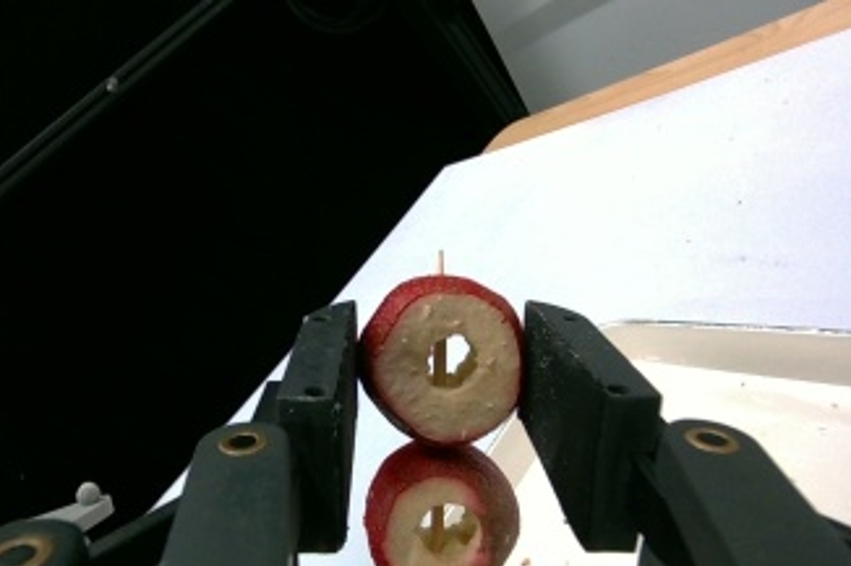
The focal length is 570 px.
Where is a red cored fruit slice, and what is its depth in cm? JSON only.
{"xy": [442, 405], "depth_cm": 8.3}
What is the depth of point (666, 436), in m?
0.068
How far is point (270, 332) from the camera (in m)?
1.278
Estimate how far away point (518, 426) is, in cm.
23.5
